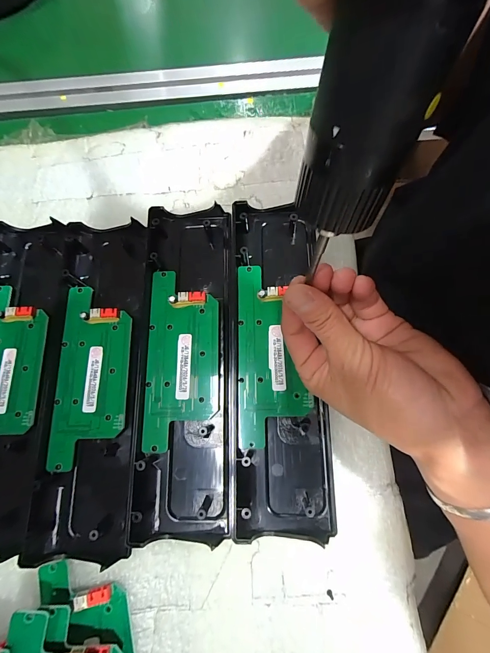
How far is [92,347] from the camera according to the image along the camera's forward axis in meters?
0.237

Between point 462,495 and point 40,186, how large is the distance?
1.297 ft

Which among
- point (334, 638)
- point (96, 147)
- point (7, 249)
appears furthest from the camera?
point (96, 147)

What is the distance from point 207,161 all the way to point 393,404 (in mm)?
261

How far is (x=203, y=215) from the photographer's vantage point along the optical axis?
0.874 feet

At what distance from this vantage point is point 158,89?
31.9cm

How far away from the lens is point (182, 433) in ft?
0.739

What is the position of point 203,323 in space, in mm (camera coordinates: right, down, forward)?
(-32, -3, 238)

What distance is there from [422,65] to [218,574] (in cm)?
27.3

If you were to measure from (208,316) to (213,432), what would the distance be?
0.286 feet

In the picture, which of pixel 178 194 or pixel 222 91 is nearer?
pixel 178 194

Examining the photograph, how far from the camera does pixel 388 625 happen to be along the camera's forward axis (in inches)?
7.58

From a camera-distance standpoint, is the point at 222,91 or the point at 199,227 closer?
the point at 199,227

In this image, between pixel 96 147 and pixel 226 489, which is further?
pixel 96 147

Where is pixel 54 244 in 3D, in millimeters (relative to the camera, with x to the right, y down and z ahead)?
(-167, -72, 266)

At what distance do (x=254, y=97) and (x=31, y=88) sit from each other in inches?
9.50

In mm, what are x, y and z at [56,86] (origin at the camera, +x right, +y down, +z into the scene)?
(-202, -257, 326)

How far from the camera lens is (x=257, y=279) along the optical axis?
24.5cm

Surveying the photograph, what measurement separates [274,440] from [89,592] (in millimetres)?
156

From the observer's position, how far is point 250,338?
233 millimetres

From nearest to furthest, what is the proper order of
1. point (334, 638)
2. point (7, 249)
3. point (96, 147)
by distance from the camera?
point (334, 638) < point (7, 249) < point (96, 147)

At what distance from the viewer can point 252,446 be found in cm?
21.5

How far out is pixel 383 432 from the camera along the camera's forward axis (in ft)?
0.528
